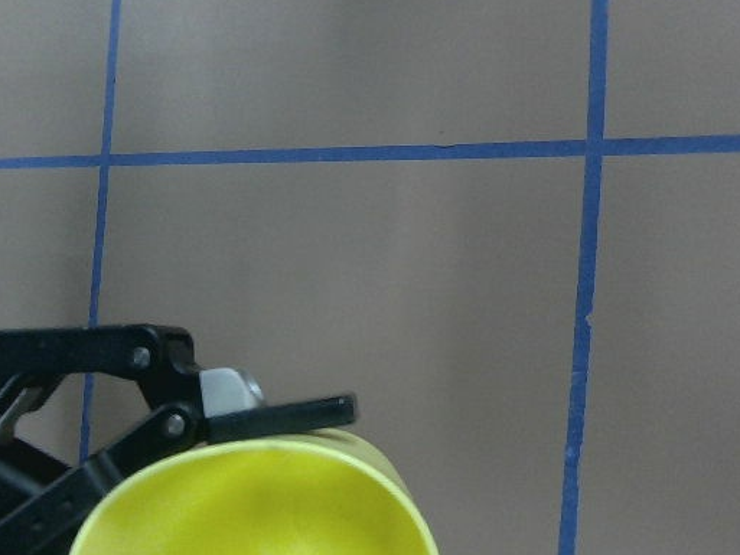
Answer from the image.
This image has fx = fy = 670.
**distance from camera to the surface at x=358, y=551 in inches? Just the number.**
8.2

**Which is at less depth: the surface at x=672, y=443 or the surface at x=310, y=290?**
surface at x=672, y=443

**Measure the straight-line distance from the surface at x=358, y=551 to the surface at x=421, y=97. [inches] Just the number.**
12.7

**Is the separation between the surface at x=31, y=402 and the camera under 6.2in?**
No

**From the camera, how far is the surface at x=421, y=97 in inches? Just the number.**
17.8

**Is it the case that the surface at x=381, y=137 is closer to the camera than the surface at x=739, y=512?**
No

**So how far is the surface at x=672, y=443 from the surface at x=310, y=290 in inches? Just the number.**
10.0

